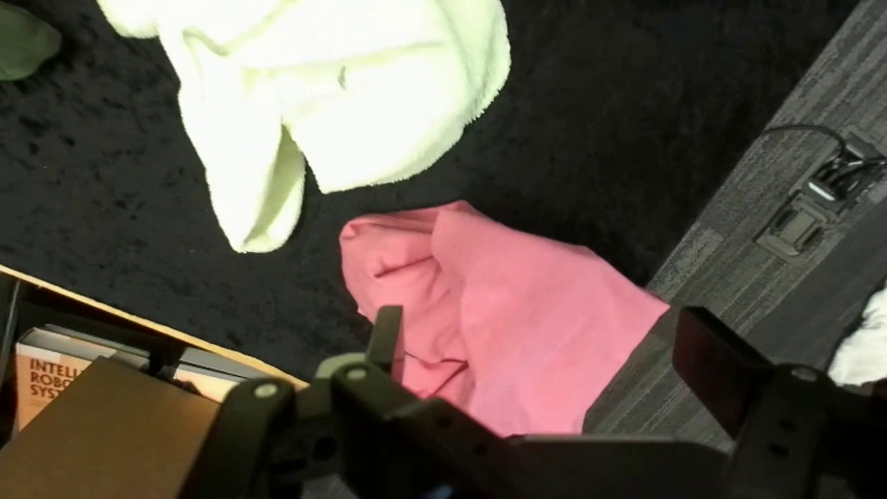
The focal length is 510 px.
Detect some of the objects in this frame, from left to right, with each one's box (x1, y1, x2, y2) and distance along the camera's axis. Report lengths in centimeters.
1. brown cardboard box: [0, 358, 218, 499]; 71.9 cm
2. green cloth: [0, 1, 61, 80]; 26.0 cm
3. book: [15, 324, 267, 431]; 82.8 cm
4. white towel: [98, 0, 510, 252]; 23.6 cm
5. pink cloth: [340, 202, 667, 435]; 29.0 cm
6. floor power outlet: [755, 133, 887, 263]; 125.5 cm

